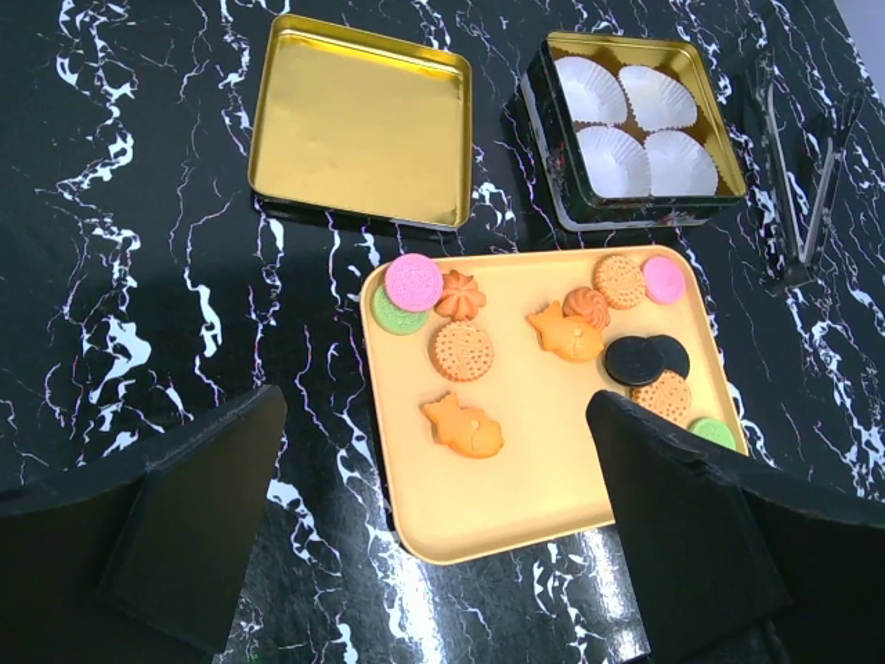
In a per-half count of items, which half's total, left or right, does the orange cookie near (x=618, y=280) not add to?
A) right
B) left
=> B)
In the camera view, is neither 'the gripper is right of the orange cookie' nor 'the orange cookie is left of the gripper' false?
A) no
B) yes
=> A)
